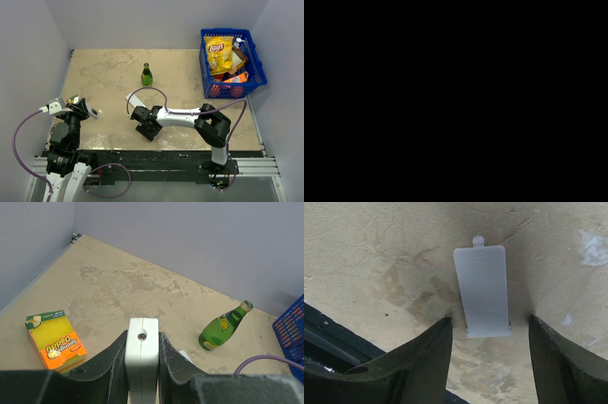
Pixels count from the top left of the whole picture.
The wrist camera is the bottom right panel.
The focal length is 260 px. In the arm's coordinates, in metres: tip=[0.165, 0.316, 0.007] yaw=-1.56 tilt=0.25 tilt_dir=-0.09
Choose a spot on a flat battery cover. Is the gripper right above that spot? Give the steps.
Flat battery cover: at (482, 289)
Where the gripper would land: (488, 320)
Gap right in the image ≈ -0.004 m
Gap up in the image ≈ 0.023 m
Image right, in the arm's axes = (cos(yaw), sin(yaw)) = (cos(-1.56), sin(-1.56)) = (0.011, -1.000)
Image up, in the arm's axes = (-sin(yaw), cos(yaw)) = (1.000, 0.011)
Move = gap right * image right + gap up * image up = -0.004 * (0.011, -1.000) + 0.023 * (1.000, 0.011) = (0.023, 0.004) m
New position = tip + move = (0.165, 0.316) + (0.023, 0.004) = (0.188, 0.320) m
Distance to move = sqrt(0.023^2 + 0.004^2) = 0.023 m
Lined up (within 0.02 m)? 0.023 >= 0.02, so no
